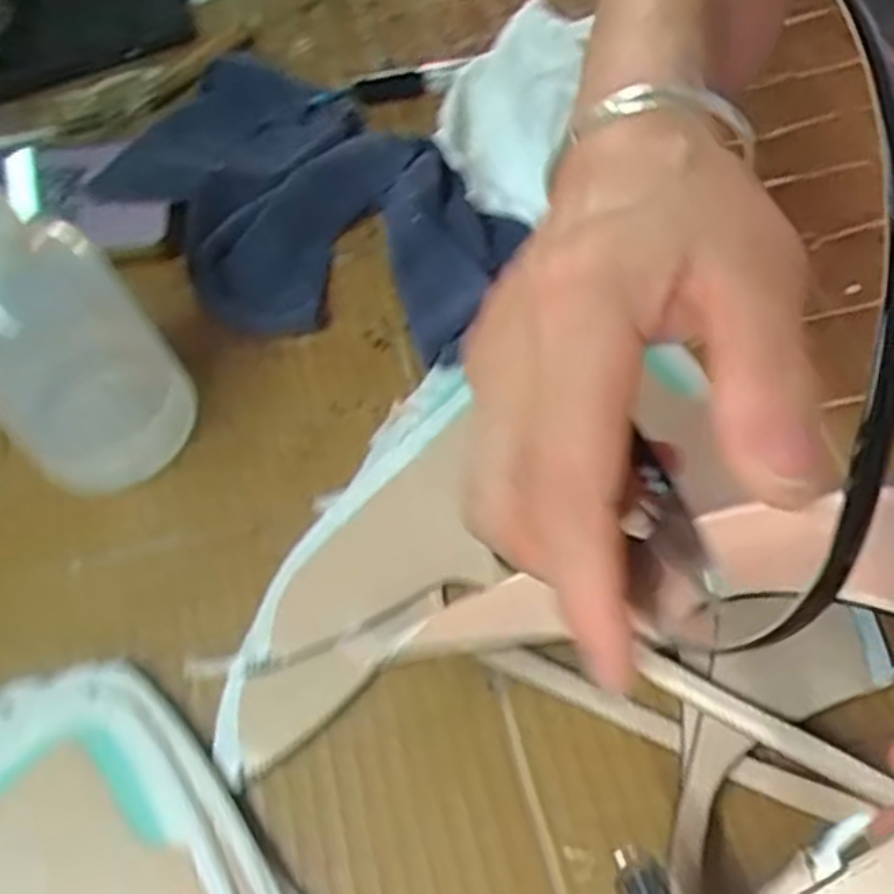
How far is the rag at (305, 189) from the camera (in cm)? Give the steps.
Edge pixels: (111, 160), (456, 360)
Actual size ≈ 18.1 cm
Size in the image = √((456 − 111)² + (360 − 160)²) = 399 px
Focal length ≈ 880 px
Distance from the camera = focal length × actual size ÷ size in the image = 880 × 18.1 ÷ 399 = 39.9 cm
